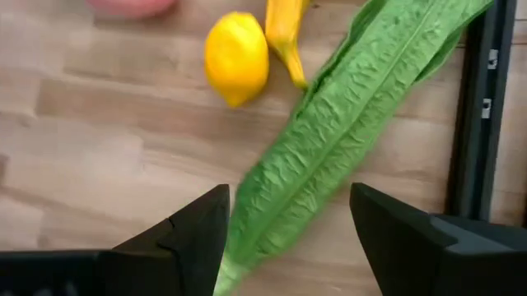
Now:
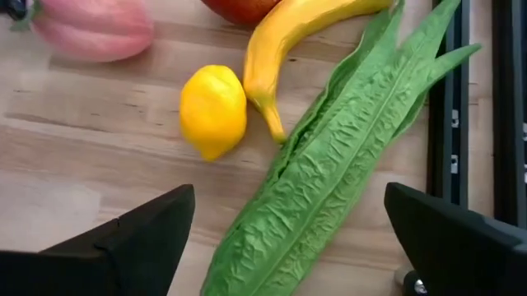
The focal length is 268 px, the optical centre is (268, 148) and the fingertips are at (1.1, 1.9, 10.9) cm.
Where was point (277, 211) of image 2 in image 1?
[294, 150]
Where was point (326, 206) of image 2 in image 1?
[341, 145]
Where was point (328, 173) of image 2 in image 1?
[343, 113]
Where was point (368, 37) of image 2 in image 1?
out of view
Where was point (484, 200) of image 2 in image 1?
[519, 148]
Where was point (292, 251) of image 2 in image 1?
[307, 186]
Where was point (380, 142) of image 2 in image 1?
[401, 84]
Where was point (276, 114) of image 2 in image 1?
[297, 60]
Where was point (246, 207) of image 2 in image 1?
[267, 149]
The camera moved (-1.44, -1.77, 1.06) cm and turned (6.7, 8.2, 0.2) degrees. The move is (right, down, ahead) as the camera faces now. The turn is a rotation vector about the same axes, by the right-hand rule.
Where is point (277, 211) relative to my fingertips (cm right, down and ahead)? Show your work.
Match in image 1: (294, 150)
Lens distortion: small
Without the rotation = (294, 150) rotated by (-6.7, -8.2, -0.2) degrees = (256, 181)
Disparity in y = 181 − 211 = -30 px
Pixels from centre = 181 − 148 = 33 px
Depth = (focal length × move down − pixels from centre × move ahead) / disparity = (268 × (-1.77) − 33 × 1.06) / (-30) = (-474.36 − 34.98) / (-30) = -509.34 / (-30) = 17.0 cm
Right of the camera = (x − centre x) × depth / focal length = (277 − 268) × 17.0 / 268 = 0.6 cm
Down from the camera = (y − centre y) × depth / focal length = (211 − 148) × 17.0 / 268 = 4.0 cm
Offset = (right, down, depth) − fingertips = (0.6, 4.0, 17.0) − (1.1, 1.9, 10.9) = (-0.5, 2.1, 6.1) cm
If I closed now, would that point be between the fingertips? no
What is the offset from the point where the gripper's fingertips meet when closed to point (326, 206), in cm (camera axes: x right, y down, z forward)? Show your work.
Match in image 1: (341, 145)
Lens distortion: small
Without the rotation = (341, 145) rotated by (-6.7, -8.2, -0.2) degrees = (301, 176)
Disparity in y = 176 − 206 = -30 px
Pixels from centre = 176 − 148 = 28 px
Depth = (focal length × move down − pixels from centre × move ahead) / disparity = (268 × (-1.77) − 28 × 1.06) / (-30) = (-474.36 − 29.68) / (-30) = -504.04 / (-30) = 16.8 cm
Right of the camera = (x − centre x) × depth / focal length = (326 − 268) × 16.8 / 268 = 3.6 cm
Down from the camera = (y − centre y) × depth / focal length = (206 − 148) × 16.8 / 268 = 3.6 cm
Offset = (right, down, depth) − fingertips = (3.6, 3.6, 16.8) − (1.1, 1.9, 10.9) = (2.5, 1.7, 5.9) cm
If I closed now, would that point be between the fingertips? no
